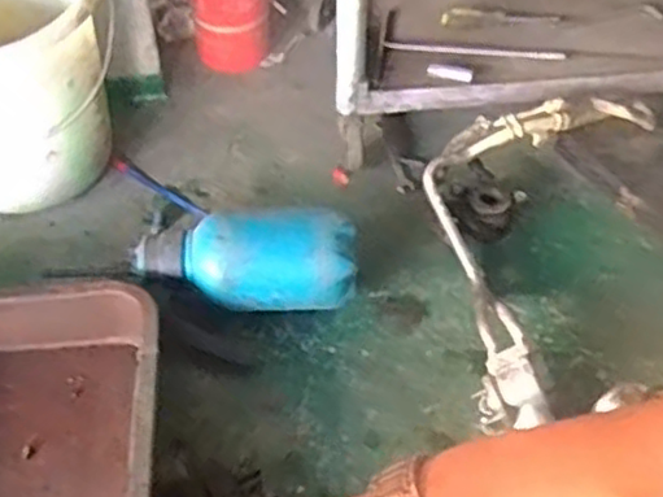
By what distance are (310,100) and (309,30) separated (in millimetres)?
186

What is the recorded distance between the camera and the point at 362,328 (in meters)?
1.085

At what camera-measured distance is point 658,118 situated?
127.4 cm

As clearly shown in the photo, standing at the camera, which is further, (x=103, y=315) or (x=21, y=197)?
(x=21, y=197)

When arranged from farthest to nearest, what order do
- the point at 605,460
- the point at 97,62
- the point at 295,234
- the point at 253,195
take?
the point at 253,195
the point at 97,62
the point at 295,234
the point at 605,460

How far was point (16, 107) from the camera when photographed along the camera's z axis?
3.567ft

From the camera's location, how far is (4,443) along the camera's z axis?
957 mm

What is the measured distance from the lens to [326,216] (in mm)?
1047

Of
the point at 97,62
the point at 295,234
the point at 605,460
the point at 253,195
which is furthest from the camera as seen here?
the point at 253,195

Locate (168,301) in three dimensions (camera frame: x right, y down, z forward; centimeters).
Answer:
(-20.7, 6.7, 104.5)

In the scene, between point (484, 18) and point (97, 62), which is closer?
point (97, 62)

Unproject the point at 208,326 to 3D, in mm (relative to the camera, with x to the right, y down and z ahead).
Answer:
(-156, 99, 1047)

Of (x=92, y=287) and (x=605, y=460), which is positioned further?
(x=92, y=287)

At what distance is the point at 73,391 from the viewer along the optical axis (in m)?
1.002

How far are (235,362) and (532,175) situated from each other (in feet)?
1.734

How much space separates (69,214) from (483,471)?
1045 mm

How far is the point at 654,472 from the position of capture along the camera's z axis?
0.810ft

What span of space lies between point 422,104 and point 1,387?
26.96 inches

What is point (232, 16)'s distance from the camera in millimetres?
1360

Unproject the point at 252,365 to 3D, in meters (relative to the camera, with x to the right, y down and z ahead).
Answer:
(-0.100, 0.147, 1.045)

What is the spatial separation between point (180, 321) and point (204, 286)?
0.178 ft

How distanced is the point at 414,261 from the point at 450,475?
0.869 m

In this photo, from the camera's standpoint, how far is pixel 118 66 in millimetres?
1297
